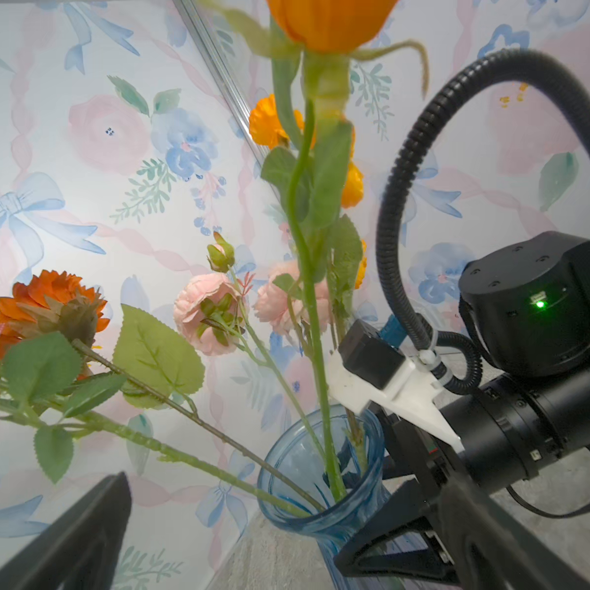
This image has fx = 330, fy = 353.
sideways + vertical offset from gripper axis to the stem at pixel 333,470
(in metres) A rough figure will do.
right by 0.04 meters, then down by 0.13 meters

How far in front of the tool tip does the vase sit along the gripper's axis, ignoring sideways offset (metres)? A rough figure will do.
0.07 meters

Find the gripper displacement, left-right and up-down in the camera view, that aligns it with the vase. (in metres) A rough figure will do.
right by 0.03 meters, then down by 0.14 meters

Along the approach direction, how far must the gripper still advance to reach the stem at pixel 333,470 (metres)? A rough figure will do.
0.11 meters

